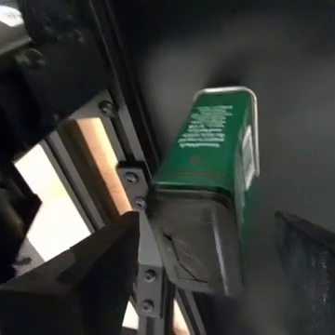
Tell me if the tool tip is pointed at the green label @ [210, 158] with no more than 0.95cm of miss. no
